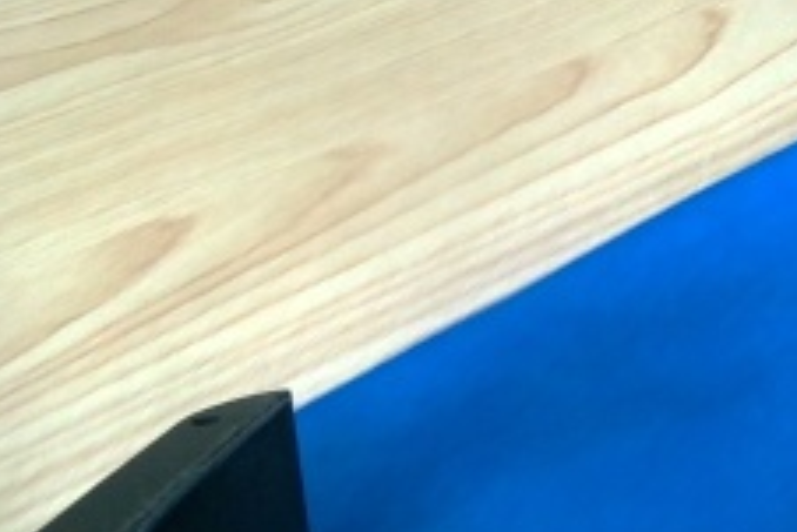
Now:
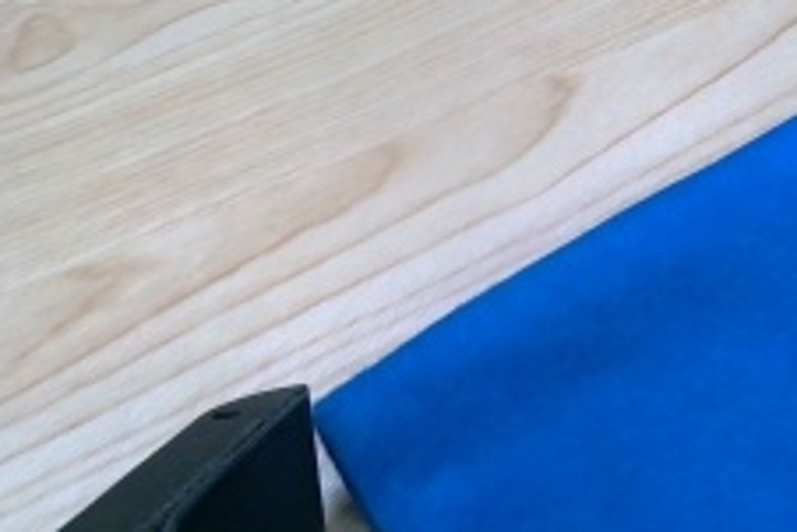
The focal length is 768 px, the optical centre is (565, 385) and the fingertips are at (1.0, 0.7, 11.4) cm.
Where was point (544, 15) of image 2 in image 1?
out of view
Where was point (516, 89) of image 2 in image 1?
[678, 19]
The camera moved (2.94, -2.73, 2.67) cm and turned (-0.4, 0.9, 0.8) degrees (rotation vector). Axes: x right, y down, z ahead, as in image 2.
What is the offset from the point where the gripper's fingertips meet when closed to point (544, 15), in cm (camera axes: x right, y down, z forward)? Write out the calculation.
Match in image 1: out of view, so can't triangulate
Depth ≈ 14.7 cm
Right of the camera = (x − centre x) × depth / focal length = (544 − 565) × 14.7 / 768 = -0.4 cm
Down from the camera = (y − centre y) × depth / focal length = (15 − 385) × 14.7 / 768 = -7.1 cm
Offset = (right, down, depth) − fingertips = (-0.4, -7.1, 14.7) − (1.0, 0.7, 11.4) = (-1.4, -7.8, 3.3) cm
Would closing now pinch that exact spot? no
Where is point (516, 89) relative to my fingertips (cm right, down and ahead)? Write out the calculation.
Match in image 1: (678, 19)
Lens distortion: small
With the camera's turn undone = (678, 19) rotated by (0.4, -0.9, -0.8) degrees = (661, 12)
Parallax in x = 661 − 516 = 145 px
Pixels from centre = 661 − 565 = 96 px
Depth = (focal length × move right − pixels from centre × move ahead) / parallax = (768 × 2.94 − 96 × 2.67) / 145 = (2257.92 − 256.32) / 145 = 2001.6 / 145 = 13.8 cm
Right of the camera = (x − centre x) × depth / focal length = (516 − 565) × 13.8 / 768 = -0.9 cm
Down from the camera = (y − centre y) × depth / focal length = (89 − 385) × 13.8 / 768 = -5.3 cm
Offset = (right, down, depth) − fingertips = (-0.9, -5.3, 13.8) − (1.0, 0.7, 11.4) = (-1.9, -6.0, 2.4) cm
Would closing now pinch that exact spot? no
